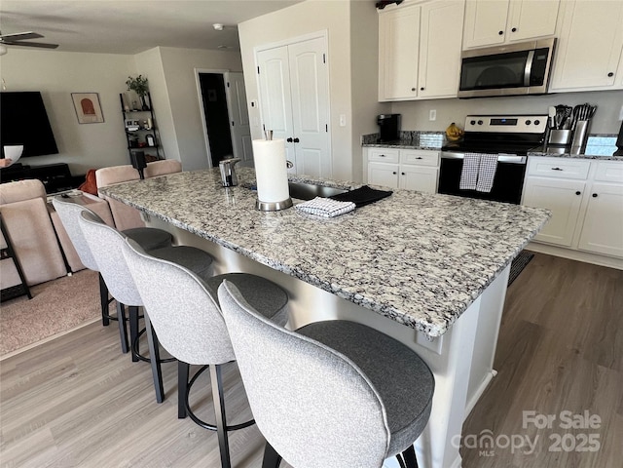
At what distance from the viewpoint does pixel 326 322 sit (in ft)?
3.87

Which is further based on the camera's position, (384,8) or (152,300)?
(384,8)

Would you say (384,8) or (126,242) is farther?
(384,8)

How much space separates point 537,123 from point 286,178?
2.80 metres

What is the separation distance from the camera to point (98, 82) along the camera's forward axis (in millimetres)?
5672

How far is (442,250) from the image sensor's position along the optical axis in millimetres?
1001

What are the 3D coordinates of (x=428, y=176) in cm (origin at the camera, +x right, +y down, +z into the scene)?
(121, -59, 350)

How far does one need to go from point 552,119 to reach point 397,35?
171 centimetres

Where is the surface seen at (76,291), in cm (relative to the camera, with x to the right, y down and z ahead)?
(-195, 47, 282)

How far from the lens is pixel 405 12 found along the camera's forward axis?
341 cm

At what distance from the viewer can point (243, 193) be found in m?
1.83

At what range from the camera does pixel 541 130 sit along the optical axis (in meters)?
3.09

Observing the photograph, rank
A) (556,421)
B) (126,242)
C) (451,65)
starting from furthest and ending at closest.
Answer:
(451,65)
(556,421)
(126,242)

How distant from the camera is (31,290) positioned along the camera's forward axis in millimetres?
2883

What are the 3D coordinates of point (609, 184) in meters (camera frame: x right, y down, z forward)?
(2.26, -0.37, 2.57)

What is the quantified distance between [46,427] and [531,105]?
170 inches

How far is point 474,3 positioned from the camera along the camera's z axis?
3.03 meters

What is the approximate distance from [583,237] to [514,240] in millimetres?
2396

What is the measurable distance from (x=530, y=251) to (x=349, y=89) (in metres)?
2.34

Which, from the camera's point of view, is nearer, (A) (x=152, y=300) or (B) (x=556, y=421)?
(A) (x=152, y=300)

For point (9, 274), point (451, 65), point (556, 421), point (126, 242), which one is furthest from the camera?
point (451, 65)

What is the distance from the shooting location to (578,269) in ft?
9.14

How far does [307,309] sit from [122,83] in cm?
628
